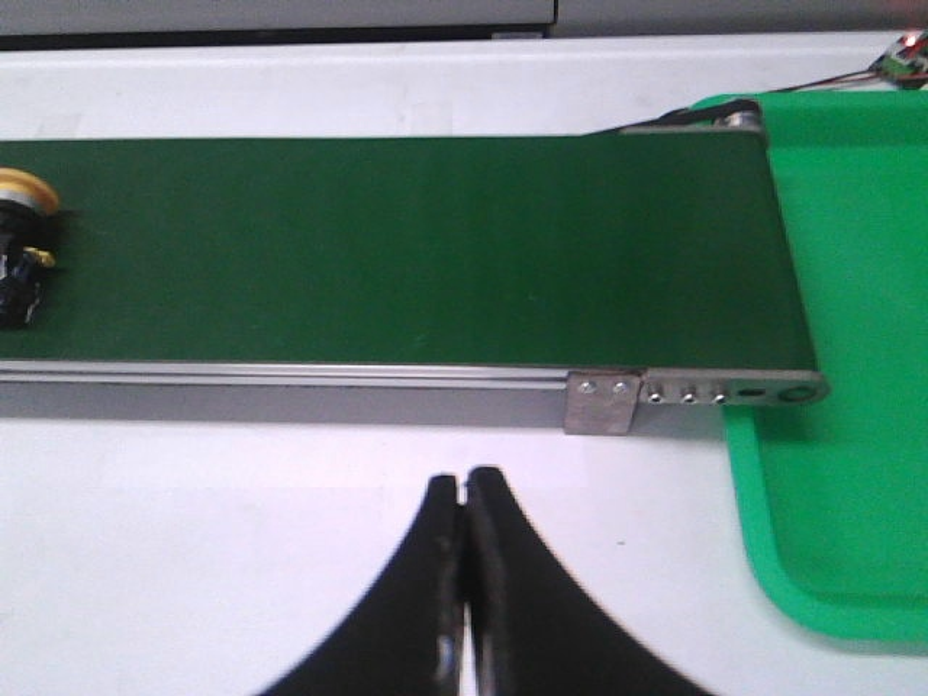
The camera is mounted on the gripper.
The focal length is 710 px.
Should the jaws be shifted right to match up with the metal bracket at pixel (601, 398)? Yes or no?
Yes.
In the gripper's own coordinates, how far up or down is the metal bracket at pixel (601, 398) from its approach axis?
Down: 7.7 cm.
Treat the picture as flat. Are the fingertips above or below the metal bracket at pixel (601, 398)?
Below.
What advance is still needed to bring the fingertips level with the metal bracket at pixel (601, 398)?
Approximately 20.8 cm.
